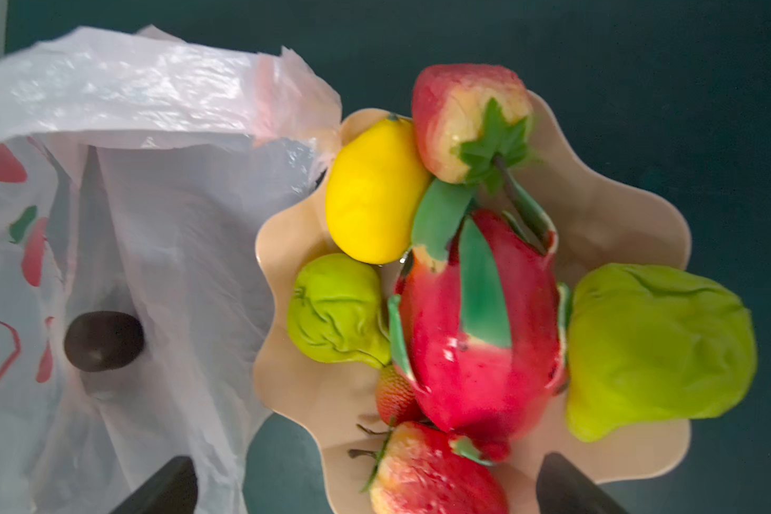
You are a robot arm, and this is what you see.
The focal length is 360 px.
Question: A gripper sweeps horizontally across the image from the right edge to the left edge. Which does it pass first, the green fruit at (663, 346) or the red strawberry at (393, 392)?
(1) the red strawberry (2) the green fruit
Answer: 2

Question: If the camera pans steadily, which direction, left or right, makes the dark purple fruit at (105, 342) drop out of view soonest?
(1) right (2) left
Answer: 1

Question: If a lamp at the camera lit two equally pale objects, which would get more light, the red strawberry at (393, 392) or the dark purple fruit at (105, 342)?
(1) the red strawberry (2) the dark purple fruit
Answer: 1

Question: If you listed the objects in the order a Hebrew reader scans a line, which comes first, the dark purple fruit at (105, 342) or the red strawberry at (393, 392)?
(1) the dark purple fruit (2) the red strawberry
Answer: 2

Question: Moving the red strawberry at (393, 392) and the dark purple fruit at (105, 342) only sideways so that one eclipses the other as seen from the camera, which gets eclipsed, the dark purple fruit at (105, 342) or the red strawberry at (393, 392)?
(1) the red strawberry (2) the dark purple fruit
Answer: 2

